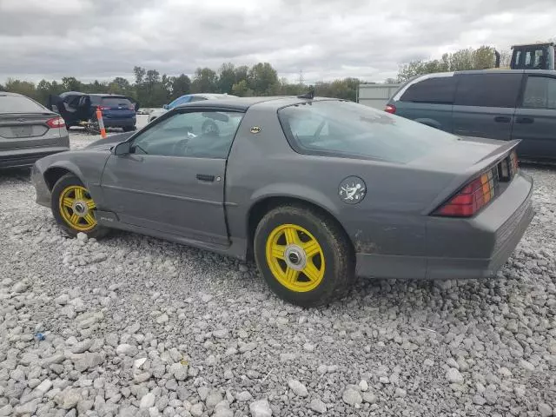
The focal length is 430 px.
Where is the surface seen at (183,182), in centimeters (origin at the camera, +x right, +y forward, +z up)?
(-69, 316, 19)

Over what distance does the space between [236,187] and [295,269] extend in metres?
0.67

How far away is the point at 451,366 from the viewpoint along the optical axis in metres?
2.23

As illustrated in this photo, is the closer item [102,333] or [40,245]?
[102,333]

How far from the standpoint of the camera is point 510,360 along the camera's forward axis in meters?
2.25

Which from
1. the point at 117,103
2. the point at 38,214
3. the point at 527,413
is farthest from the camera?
the point at 117,103

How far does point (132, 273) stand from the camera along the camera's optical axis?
11.3 feet

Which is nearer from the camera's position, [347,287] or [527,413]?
[527,413]

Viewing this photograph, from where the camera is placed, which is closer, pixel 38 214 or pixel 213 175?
pixel 213 175

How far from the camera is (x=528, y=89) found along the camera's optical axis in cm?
650

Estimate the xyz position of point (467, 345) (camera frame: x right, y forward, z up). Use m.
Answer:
(1.05, 2.39, -0.76)

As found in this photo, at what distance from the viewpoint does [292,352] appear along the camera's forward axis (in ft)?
7.87

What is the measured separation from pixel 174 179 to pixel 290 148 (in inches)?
38.9

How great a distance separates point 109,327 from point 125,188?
4.23 ft

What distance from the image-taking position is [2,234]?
14.4 feet

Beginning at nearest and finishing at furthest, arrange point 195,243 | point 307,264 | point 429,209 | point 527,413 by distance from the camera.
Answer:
point 527,413, point 429,209, point 307,264, point 195,243

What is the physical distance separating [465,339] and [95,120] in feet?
48.8

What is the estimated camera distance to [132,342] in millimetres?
2525

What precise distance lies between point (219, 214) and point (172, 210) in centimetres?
48

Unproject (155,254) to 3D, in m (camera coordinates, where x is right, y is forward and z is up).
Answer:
(-1.06, 3.75, -0.41)

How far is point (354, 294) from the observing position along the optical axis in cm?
298

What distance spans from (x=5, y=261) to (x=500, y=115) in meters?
6.68

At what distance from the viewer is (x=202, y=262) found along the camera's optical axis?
11.7 feet
